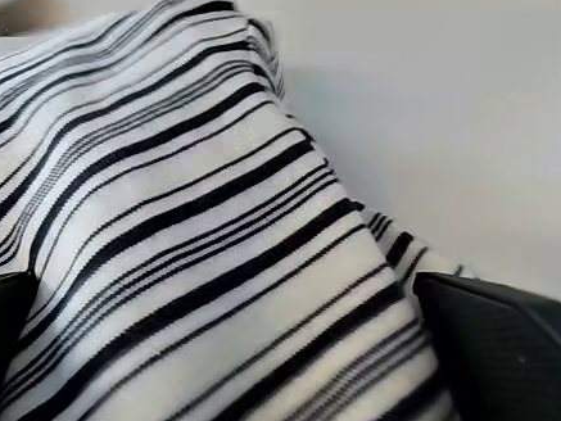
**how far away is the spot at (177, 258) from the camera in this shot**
Its depth is about 8.7cm.

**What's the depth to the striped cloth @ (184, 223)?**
Around 9.2cm.

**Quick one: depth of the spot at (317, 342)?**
About 8.0cm from the camera.

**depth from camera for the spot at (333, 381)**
About 7.6cm from the camera.

